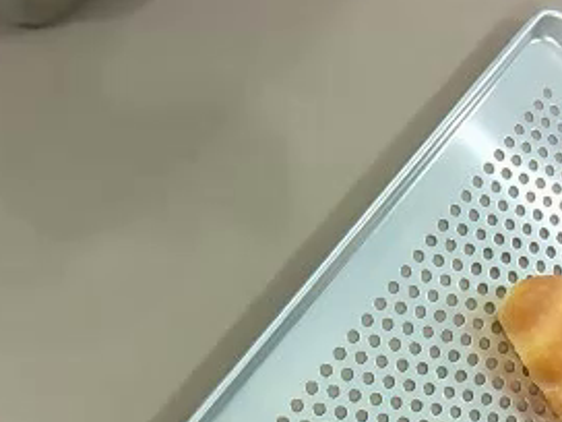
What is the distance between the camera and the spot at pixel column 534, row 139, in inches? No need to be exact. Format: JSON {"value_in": 12}
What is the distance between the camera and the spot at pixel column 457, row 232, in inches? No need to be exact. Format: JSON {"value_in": 11}
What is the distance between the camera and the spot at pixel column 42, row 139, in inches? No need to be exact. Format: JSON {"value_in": 10}
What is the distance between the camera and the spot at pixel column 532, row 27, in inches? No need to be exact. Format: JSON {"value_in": 12}
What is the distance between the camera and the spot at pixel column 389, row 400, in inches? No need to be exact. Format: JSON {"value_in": 10}
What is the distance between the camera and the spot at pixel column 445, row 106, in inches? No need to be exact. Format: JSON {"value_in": 12}
